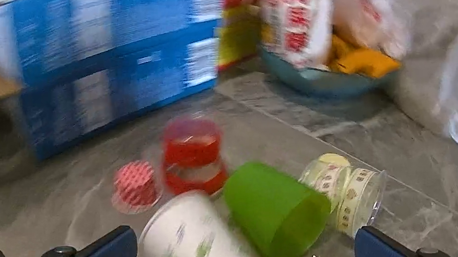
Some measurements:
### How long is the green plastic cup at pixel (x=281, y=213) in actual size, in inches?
3.9 inches

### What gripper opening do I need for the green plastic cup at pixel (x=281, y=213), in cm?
6.6 centimetres

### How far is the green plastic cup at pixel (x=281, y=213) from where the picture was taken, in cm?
26.3 centimetres

